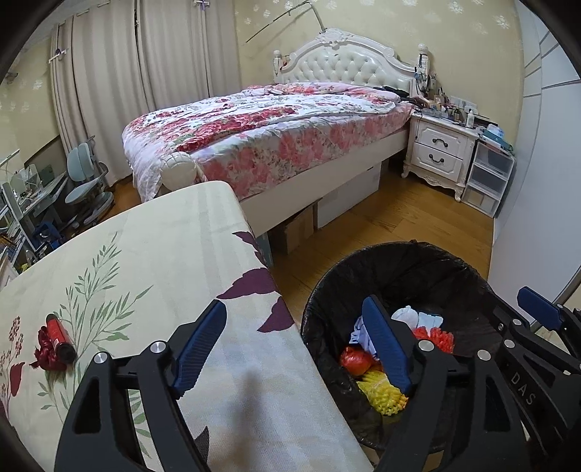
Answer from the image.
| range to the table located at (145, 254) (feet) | 0.7 |
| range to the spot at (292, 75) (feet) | 7.0 |
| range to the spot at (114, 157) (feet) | 6.1 |
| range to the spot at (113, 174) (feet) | 6.4 |
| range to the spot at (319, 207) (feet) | 3.6 |
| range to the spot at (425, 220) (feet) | 4.0 |
